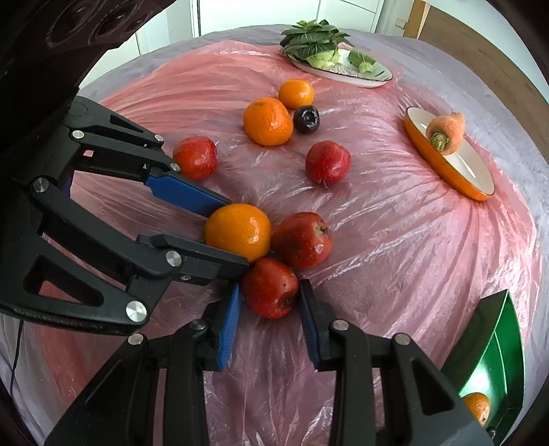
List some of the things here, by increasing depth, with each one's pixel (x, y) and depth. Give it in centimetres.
dark purple fruit: [306, 118]; 16.9 cm
white plate: [381, 74]; 26.8 cm
green leafy vegetable: [364, 62]; 28.9 cm

